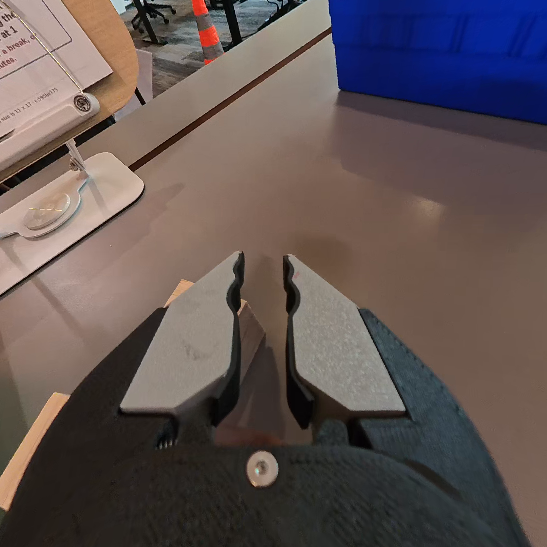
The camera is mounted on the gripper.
Depth to the spot at pixel (373, 377), please. Use centimetres.
7.2
Need to know how much deeper the spot at pixel (150, 13) is than the spot at pixel (192, 268). Use centimetres.
383.7
Could you work out the distance between the spot at pixel (231, 3) and the spot at pixel (192, 268) (centimetres)?
306.1
Is the spot at pixel (356, 119) in front of the spot at pixel (231, 3), as seen from the camera?
Yes.
What is the distance between the camera and the spot at pixel (533, 0) (centimetres)?
20.7
